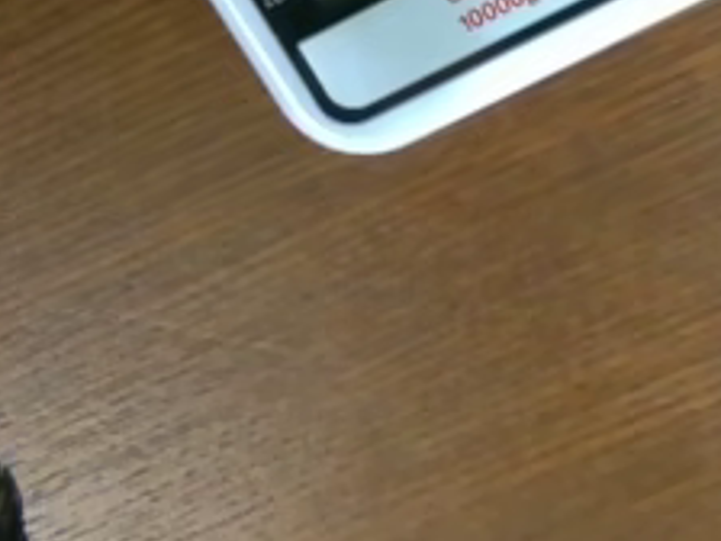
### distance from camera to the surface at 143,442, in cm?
It's about 19.5 centimetres away.

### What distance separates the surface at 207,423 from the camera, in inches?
About 7.5 inches from the camera.

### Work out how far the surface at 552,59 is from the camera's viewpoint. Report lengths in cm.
The camera is 14.3 centimetres from the surface at 552,59.

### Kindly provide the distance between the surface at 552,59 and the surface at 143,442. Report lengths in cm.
Around 10.1 centimetres, point to point.

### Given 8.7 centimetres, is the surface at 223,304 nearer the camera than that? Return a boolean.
False

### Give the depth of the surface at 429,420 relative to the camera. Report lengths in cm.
It's about 18.6 centimetres away.

